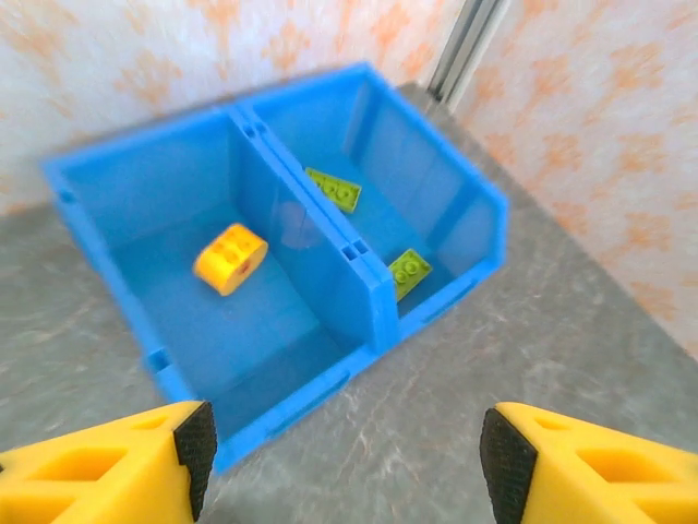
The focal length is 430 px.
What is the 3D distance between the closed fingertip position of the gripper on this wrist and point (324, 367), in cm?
29.0

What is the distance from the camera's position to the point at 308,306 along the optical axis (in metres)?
0.401

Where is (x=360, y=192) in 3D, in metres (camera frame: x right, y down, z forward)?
(0.019, -0.079, 0.484)

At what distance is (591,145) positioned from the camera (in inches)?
20.67

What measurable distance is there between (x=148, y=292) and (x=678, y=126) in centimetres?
55.2

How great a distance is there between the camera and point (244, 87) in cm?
45.2

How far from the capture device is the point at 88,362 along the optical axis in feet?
1.119

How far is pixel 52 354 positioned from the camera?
13.32 inches

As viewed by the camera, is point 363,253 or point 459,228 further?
point 459,228

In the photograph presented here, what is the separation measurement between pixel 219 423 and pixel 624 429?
378 millimetres

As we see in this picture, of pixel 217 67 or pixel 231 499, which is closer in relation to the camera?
pixel 231 499

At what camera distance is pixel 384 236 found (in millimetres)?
461

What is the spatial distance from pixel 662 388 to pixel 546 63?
0.396 meters

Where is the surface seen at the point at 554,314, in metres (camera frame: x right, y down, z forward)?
(0.229, 0.056, 0.463)

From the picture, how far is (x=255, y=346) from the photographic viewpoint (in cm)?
37.4

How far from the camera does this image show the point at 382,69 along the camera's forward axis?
563 millimetres

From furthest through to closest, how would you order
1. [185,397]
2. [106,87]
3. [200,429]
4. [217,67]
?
[217,67]
[106,87]
[185,397]
[200,429]

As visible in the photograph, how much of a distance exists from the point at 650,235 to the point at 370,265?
0.405 meters

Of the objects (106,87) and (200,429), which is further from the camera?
(106,87)

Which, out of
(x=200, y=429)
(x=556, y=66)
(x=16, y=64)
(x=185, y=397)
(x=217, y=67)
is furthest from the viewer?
(x=556, y=66)

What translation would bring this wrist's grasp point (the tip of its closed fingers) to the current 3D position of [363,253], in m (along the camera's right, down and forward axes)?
(0.014, -0.041, 0.223)

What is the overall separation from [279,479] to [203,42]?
14.88 inches

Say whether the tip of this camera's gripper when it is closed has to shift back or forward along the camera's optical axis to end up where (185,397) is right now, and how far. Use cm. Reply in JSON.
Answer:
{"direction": "forward", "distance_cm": 14.6}

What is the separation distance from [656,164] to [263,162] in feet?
1.426

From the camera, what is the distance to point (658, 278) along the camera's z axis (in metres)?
0.522

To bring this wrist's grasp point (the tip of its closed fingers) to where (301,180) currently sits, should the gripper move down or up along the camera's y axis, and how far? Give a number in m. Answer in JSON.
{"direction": "up", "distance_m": 0.099}

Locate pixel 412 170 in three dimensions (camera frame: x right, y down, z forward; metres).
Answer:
(0.070, -0.093, 0.433)
